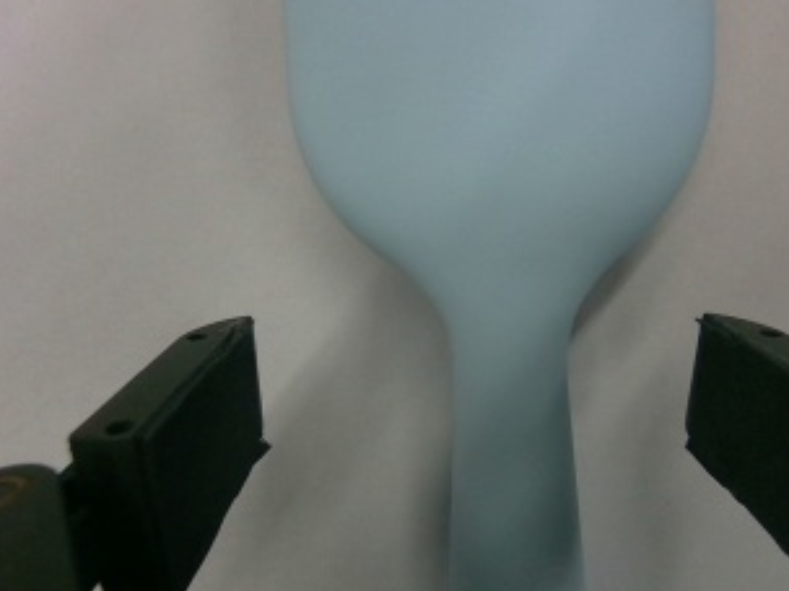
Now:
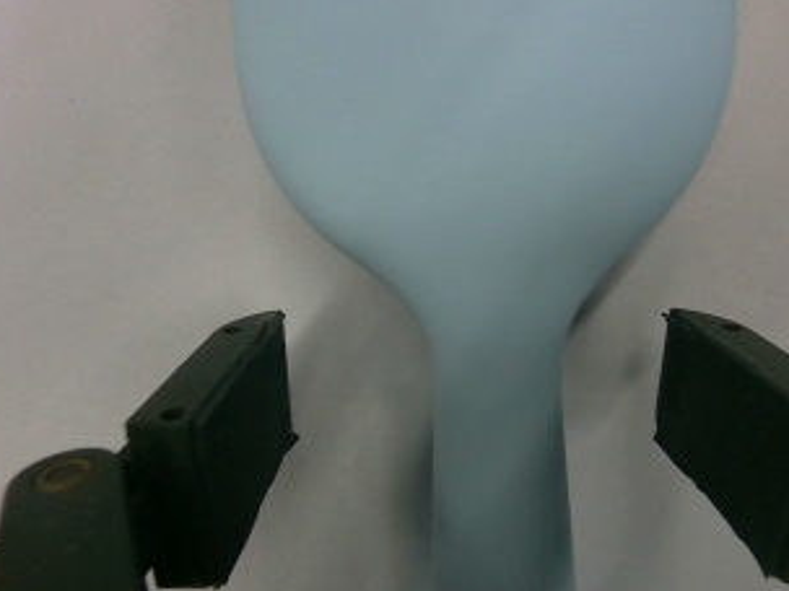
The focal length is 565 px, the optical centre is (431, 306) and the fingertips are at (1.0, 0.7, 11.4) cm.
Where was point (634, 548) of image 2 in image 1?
[646, 541]
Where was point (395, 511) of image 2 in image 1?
[413, 513]
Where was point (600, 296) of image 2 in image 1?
[605, 298]
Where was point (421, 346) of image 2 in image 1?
[440, 347]
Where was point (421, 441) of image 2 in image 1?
[441, 446]
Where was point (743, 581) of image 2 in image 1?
[766, 581]
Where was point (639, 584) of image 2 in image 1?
[652, 577]
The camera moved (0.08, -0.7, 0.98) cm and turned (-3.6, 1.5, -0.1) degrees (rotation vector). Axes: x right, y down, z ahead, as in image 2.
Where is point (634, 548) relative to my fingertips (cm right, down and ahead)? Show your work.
In image 1: (646, 541)
Lens distortion: small
With the camera's turn undone = (646, 541) rotated by (3.6, -1.5, 0.1) degrees = (624, 499)
Shift in y = 499 - 548 = -49 px
Pixels from centre = 499 - 306 = 193 px
Depth = (focal length · move down - pixels from centre · move ahead) / shift = (565 · (-0.7) - 193 · 0.98) / (-49) = (-395.5 - 189.14) / (-49) = -584.64 / (-49) = 11.9 cm
Right of the camera = (x - centre x) · depth / focal length = (634 - 431) · 11.9 / 565 = 4.3 cm
Down from the camera = (y - centre y) · depth / focal length = (548 - 306) · 11.9 / 565 = 5.1 cm
From the fingertips = (right, down, depth) - fingertips = (4.3, 5.1, 11.9) - (1.0, 0.7, 11.4) = (3.3, 4.4, 0.5) cm
Between the fingers? no
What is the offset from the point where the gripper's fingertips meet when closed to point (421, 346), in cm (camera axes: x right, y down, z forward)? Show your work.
In image 1: (440, 347)
Lens distortion: small
With the camera's turn undone = (440, 347) rotated by (3.6, -1.5, 0.1) degrees = (425, 311)
Shift in y = 311 - 346 = -35 px
Pixels from centre = 311 - 306 = 5 px
Depth = (focal length · move down - pixels from centre · move ahead) / shift = (565 · (-0.7) - 5 · 0.98) / (-35) = (-395.5 - 4.9) / (-35) = -400.4 / (-35) = 11.4 cm
Right of the camera = (x - centre x) · depth / focal length = (421 - 431) · 11.4 / 565 = -0.2 cm
Down from the camera = (y - centre y) · depth / focal length = (346 - 306) · 11.4 / 565 = 0.8 cm
From the fingertips = (right, down, depth) - fingertips = (-0.2, 0.8, 11.4) - (1.0, 0.7, 11.4) = (-1.2, 0.1, 0.0) cm
Between the fingers? yes
